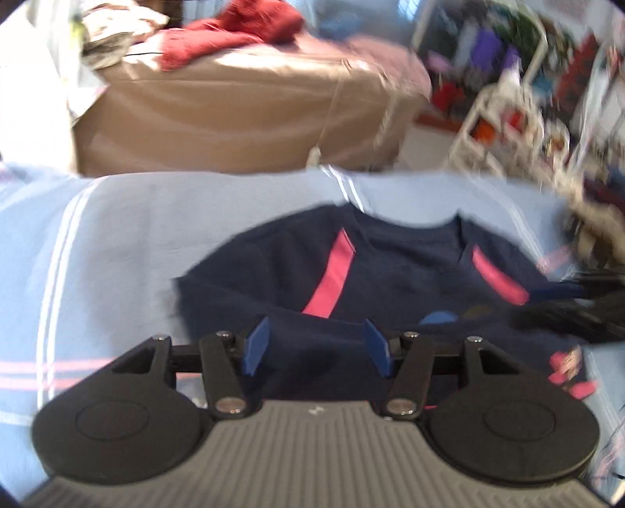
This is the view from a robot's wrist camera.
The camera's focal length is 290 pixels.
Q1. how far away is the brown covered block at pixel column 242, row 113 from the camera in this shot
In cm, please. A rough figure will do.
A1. Approximately 92 cm

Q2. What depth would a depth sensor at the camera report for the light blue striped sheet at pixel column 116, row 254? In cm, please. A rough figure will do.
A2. Approximately 21 cm

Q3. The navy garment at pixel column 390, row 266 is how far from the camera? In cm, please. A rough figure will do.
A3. Approximately 27 cm

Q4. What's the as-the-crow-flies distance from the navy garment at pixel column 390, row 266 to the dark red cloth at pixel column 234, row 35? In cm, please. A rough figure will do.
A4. Approximately 98 cm

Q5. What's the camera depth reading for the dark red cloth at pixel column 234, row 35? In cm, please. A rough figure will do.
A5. Approximately 77 cm

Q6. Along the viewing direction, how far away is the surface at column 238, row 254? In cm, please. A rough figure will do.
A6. Approximately 23 cm

